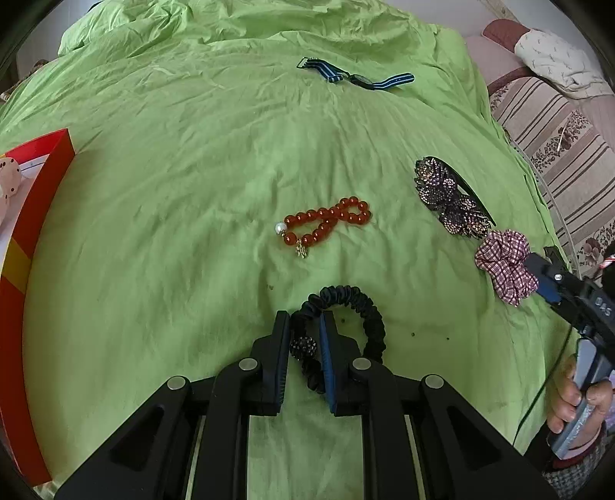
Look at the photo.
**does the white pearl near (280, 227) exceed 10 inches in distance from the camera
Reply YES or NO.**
NO

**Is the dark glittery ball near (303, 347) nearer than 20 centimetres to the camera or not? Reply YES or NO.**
YES

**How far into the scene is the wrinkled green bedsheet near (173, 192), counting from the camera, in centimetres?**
13.1

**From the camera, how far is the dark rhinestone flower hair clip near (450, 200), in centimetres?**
18.3

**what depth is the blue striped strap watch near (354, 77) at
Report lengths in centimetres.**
31.6

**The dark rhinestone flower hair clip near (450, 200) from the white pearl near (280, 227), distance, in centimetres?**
15.7

